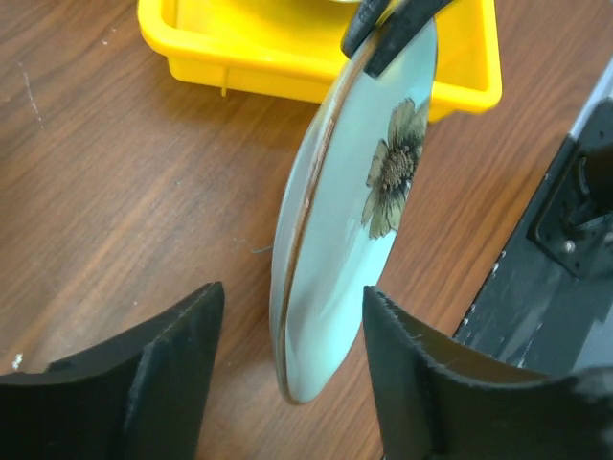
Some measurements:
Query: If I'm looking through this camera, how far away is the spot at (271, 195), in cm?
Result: 27.0
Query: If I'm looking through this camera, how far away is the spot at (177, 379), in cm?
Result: 9.5
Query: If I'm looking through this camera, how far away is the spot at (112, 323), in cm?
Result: 22.6
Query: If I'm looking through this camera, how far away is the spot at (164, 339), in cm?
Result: 9.0
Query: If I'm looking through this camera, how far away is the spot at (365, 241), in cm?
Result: 16.2
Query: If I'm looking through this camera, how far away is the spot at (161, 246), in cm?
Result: 24.2
